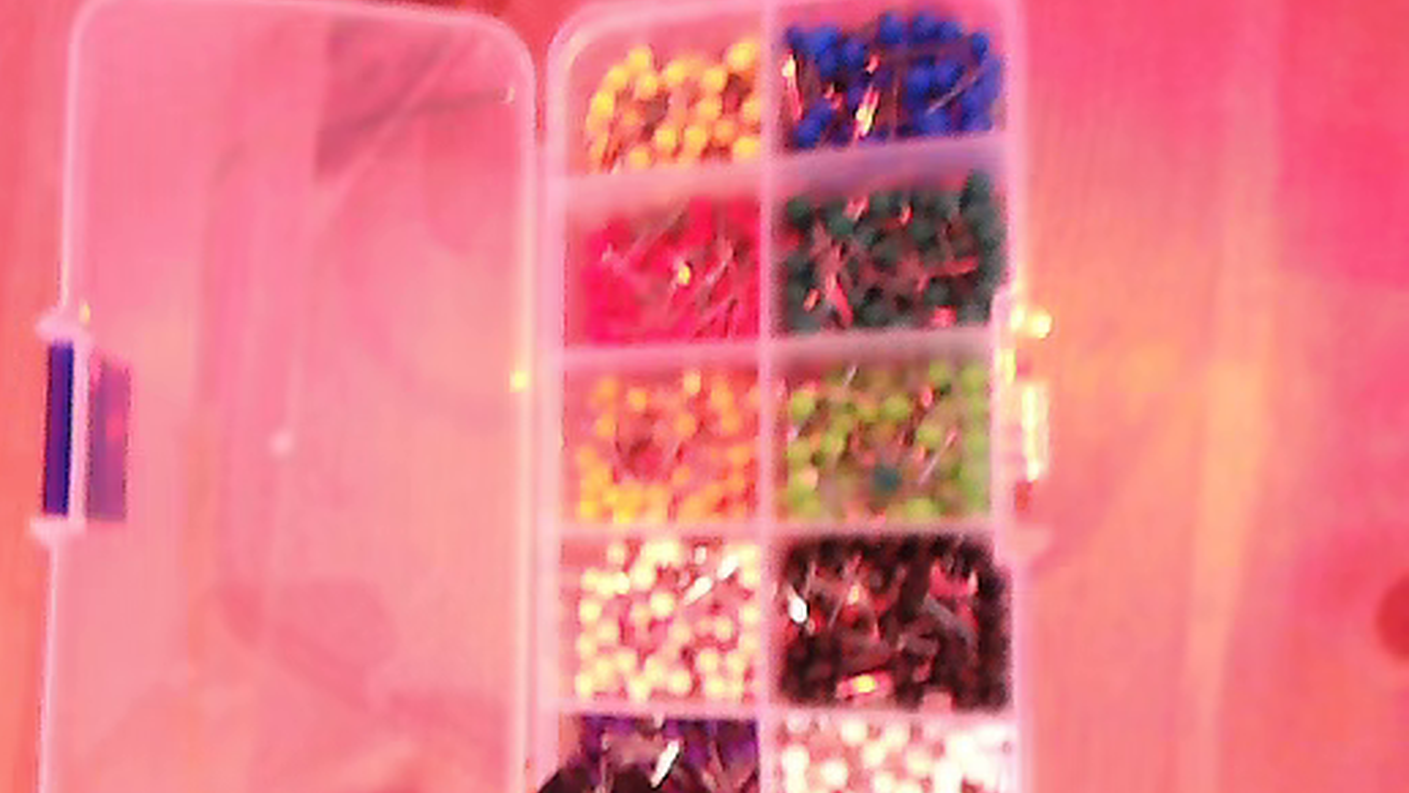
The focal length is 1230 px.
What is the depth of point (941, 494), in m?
0.17
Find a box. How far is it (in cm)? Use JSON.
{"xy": [358, 470], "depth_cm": 20.2}
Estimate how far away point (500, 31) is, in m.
0.18
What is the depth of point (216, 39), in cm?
21.5
